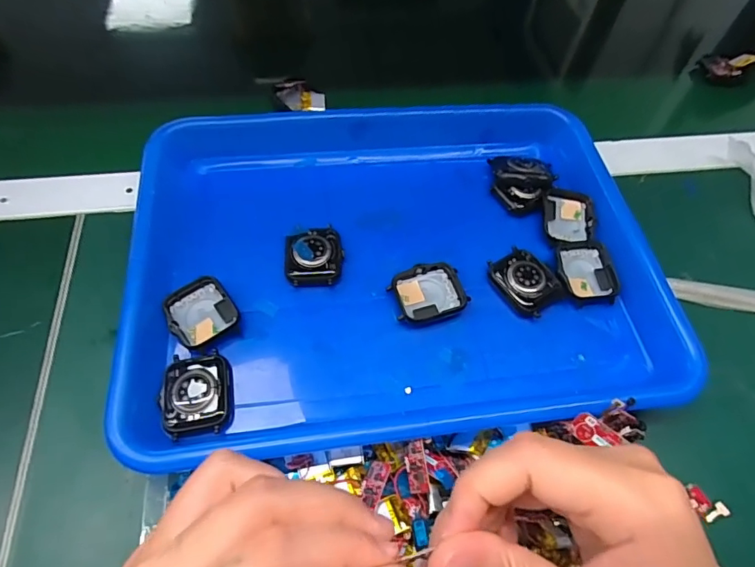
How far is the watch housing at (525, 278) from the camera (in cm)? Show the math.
Endpoints: (497, 260), (539, 315)
True size ≈ 4.6 cm
Size in pixels = sqrt((539 - 497)^2 + (315 - 260)^2) = 69 px
Focal length ≈ 470 px
Depth = focal length * true size / size in pixels = 470 * 4.6 / 69 = 31.3 cm
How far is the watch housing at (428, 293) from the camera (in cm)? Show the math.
Endpoints: (398, 320), (467, 295)
True size ≈ 4.7 cm
Size in pixels = sqrt((467 - 398)^2 + (320 - 295)^2) = 73 px
Depth = focal length * true size / size in pixels = 470 * 4.7 / 73 = 30.3 cm
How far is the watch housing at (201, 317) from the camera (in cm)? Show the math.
Endpoints: (169, 330), (230, 296)
True size ≈ 4.2 cm
Size in pixels = sqrt((230 - 169)^2 + (330 - 296)^2) = 70 px
Depth = focal length * true size / size in pixels = 470 * 4.2 / 70 = 28.2 cm
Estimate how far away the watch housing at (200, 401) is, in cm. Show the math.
Endpoints: (197, 356), (197, 434)
True size ≈ 4.3 cm
Size in pixels = 434 - 356 = 78 px
Depth = focal length * true size / size in pixels = 470 * 4.3 / 78 = 25.9 cm
